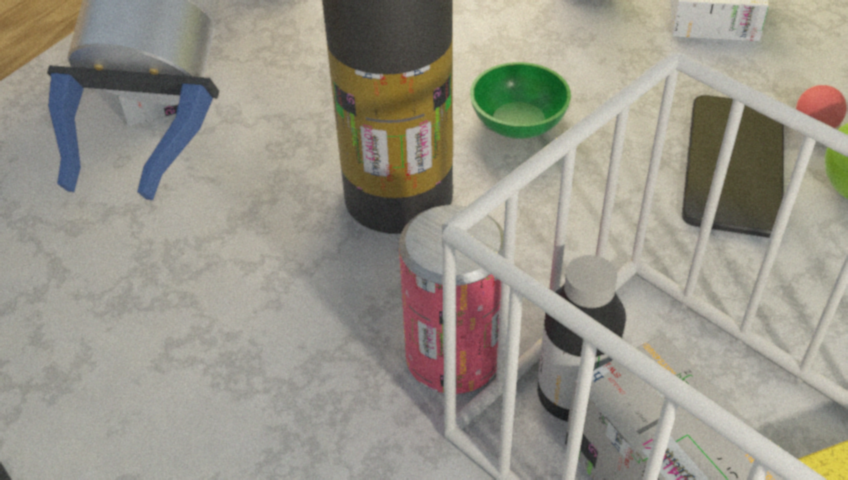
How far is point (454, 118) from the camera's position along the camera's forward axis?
0.877 meters

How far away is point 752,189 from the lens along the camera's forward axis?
0.798 m

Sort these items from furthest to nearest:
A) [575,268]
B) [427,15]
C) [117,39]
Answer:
[427,15] > [575,268] > [117,39]

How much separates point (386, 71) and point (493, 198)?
178 millimetres

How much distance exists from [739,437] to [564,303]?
0.326ft

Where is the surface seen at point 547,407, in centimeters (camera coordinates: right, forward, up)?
(8.2, 66.9, -11.1)

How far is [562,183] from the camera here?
1.927 feet

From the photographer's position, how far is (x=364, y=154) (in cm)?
73.1

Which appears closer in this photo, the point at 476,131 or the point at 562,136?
the point at 562,136

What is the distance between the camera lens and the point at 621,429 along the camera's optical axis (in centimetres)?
57.7

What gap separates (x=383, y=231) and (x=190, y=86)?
25.0 centimetres

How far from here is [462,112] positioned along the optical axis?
0.882 meters

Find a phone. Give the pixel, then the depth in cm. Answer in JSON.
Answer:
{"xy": [745, 173], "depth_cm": 81.0}

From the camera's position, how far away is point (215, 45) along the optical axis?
957 mm

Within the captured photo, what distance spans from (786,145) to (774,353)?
23.1 cm

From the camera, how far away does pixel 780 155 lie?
82.4 centimetres

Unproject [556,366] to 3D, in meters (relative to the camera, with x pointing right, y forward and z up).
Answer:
(0.083, 0.630, -0.079)

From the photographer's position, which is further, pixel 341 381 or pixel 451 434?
pixel 341 381

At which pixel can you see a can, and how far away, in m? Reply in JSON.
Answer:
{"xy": [469, 303], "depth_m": 0.609}
